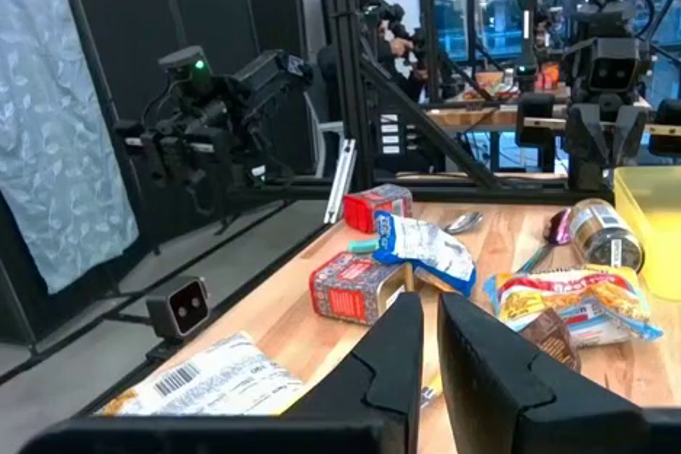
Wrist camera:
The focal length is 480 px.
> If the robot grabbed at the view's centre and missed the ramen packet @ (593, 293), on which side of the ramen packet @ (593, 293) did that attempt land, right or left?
Left.
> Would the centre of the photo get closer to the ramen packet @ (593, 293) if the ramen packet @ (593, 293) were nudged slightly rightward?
No.
